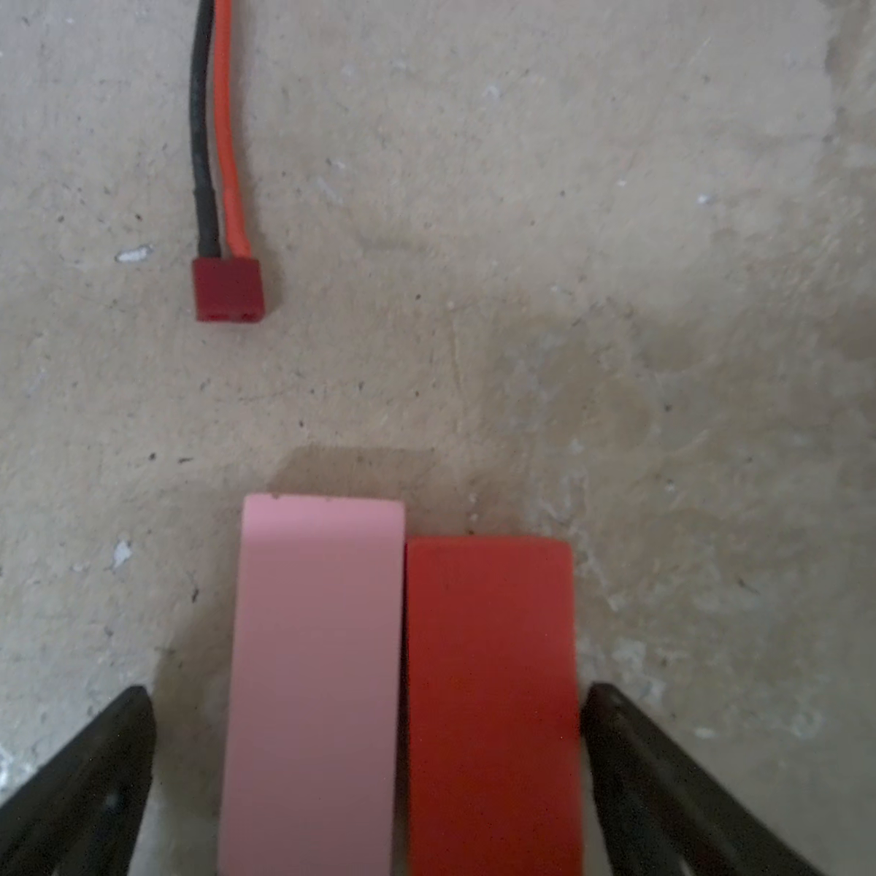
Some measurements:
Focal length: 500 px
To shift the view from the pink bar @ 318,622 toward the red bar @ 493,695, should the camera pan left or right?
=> right
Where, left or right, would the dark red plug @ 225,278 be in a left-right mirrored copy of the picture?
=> right
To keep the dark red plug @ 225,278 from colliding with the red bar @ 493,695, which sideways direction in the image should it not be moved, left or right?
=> right
